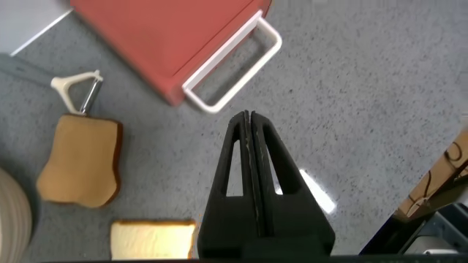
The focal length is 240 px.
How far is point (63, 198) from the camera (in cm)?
29.7
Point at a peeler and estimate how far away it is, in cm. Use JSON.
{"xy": [15, 66], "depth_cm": 32.0}
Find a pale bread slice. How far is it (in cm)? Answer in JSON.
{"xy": [143, 240], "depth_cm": 30.3}
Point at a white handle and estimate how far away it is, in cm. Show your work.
Pixel: (256, 21)
Endpoints: (195, 103), (272, 27)
Size in the image = sqrt((272 - 195)**2 + (103 - 27)**2) = 108 px
True size ~ 14.9 cm
Depth = focal length * true size / size in the image = 240 * 14.9 / 108 = 33.1 cm
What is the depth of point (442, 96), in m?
0.381
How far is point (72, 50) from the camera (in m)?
0.345
